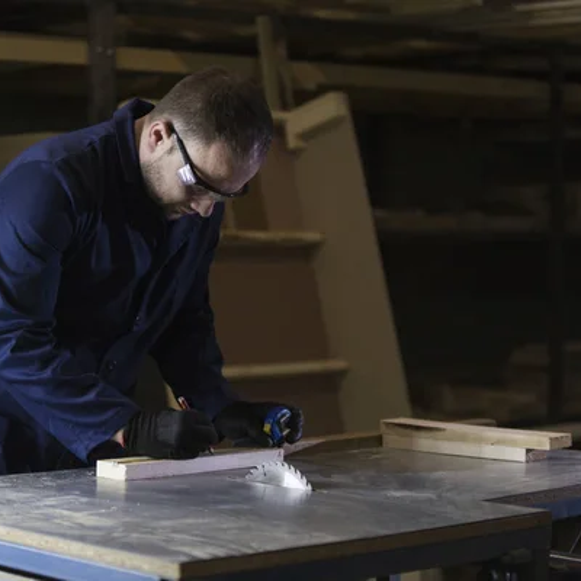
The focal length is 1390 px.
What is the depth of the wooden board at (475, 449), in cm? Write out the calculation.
Opposite edges: (382, 440), (545, 458)
Actual size ~ 37.4 cm
Size in pixels = sqrt((545 - 382)**2 + (458 - 440)**2) = 164 px
Distance = focal length * actual size / size in pixels = 1390 * 37.4 / 164 = 317.0 cm
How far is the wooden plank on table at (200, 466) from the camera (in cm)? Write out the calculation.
Opposite edges: (95, 472), (284, 457)
Actual size ~ 38.6 cm
Size in pixels = sqrt((284 - 95)**2 + (472 - 457)**2) = 190 px
Distance = focal length * actual size / size in pixels = 1390 * 38.6 / 190 = 282.4 cm
